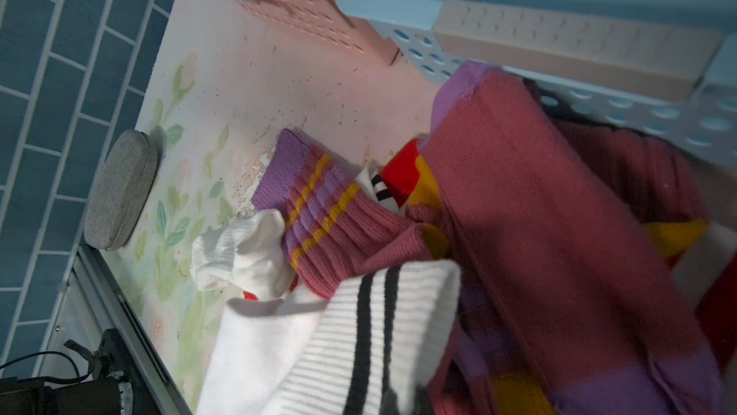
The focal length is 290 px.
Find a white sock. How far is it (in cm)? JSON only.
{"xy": [374, 334], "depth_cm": 11.2}
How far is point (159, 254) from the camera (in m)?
0.36
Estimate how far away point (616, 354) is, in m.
0.10
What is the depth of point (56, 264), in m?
0.48
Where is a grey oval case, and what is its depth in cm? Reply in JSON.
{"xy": [118, 189], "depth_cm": 38.0}
